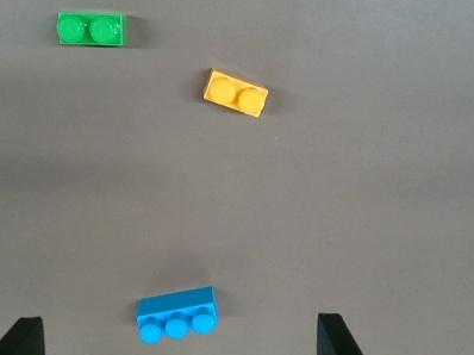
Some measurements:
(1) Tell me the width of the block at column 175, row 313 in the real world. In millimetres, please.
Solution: 57 mm
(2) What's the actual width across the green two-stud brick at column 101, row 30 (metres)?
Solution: 0.030 m
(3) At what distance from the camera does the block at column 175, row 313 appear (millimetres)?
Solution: 551 mm
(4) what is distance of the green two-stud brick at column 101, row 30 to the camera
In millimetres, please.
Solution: 446 mm
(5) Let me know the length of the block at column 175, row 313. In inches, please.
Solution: 3.7 in
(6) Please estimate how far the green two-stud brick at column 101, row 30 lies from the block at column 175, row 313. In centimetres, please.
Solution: 33.5 cm
